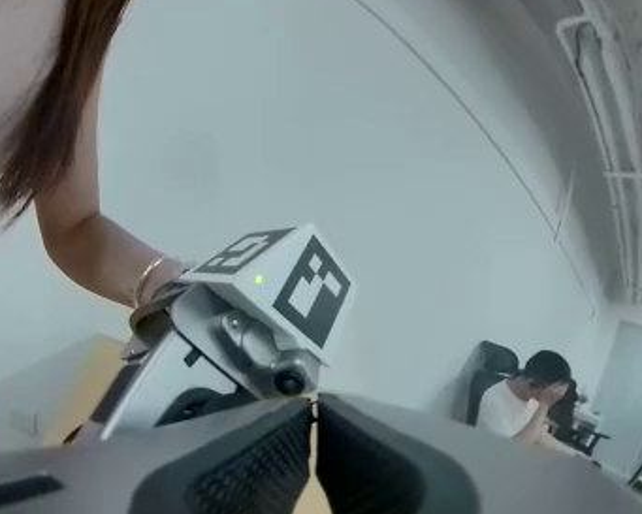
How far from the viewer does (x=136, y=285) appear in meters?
0.22

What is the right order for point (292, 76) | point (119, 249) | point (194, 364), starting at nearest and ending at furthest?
1. point (194, 364)
2. point (119, 249)
3. point (292, 76)

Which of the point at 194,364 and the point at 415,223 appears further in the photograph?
the point at 415,223

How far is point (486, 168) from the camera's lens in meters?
1.31

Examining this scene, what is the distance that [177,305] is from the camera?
0.435 ft

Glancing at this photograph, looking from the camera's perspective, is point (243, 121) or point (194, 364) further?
point (243, 121)

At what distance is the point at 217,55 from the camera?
0.70m

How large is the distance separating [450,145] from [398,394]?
1201mm

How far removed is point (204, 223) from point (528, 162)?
1.88 meters

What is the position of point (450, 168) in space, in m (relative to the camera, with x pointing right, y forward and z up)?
(0.593, 1.191, 0.398)

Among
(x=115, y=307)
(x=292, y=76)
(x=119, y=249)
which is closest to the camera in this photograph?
(x=119, y=249)

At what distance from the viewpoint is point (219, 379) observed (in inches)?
5.53

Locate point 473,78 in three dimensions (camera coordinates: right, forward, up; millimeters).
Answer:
(782, 1186, 901)

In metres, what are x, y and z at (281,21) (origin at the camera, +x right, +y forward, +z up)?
(-0.130, 0.757, 0.773)

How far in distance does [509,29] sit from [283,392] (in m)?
2.27

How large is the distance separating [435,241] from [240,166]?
0.89 metres

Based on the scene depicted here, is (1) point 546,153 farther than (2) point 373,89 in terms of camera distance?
Yes

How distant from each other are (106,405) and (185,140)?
0.79 m

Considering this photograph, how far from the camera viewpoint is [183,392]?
0.397 ft

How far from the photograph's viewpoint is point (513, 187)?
1453 mm

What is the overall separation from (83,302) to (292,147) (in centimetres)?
76.2

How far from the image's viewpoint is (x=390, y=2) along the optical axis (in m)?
0.91

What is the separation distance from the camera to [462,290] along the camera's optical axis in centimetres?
137.7
